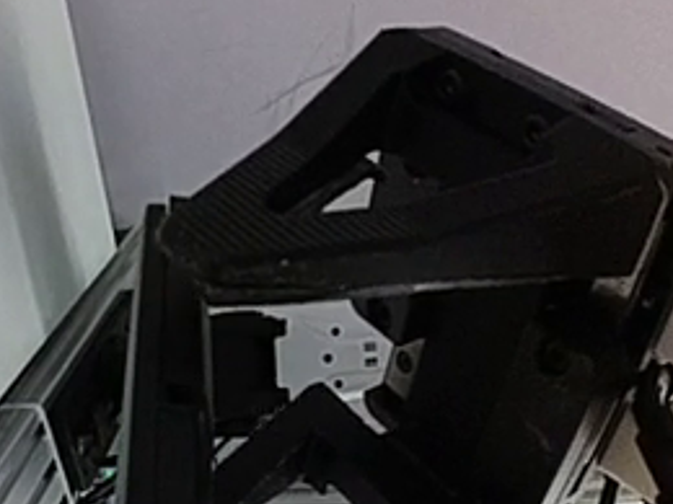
nearer item, the surface at (16, 270) vs the surface at (267, 264): surface at (267, 264)
nearer item, the surface at (482, 63) vs the surface at (298, 316): surface at (482, 63)
nearer item, the surface at (78, 164) vs the surface at (606, 378): surface at (606, 378)
the surface at (513, 267) depth (from camera) (centimetres): 14.4
the surface at (267, 264) / the surface at (482, 63) distance (centimetres): 6.5
distance from the surface at (298, 316) to the surface at (606, 378) (centimetres): 40.5
